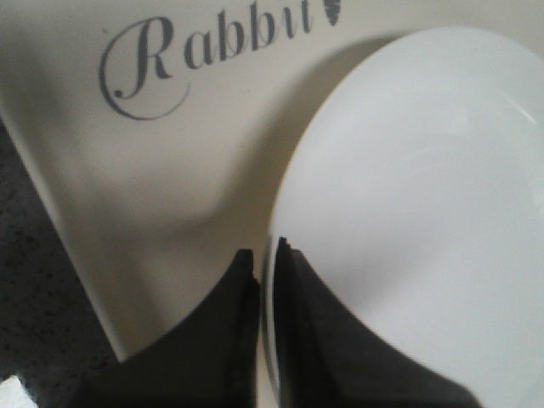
point (198, 97) camera depth (cm) ... 14.8
straight-line distance point (418, 41) to point (209, 208) (cm) ... 10.6
point (418, 41) distance to camera (cm) ... 16.7
depth to point (7, 280) (cm) ... 12.5
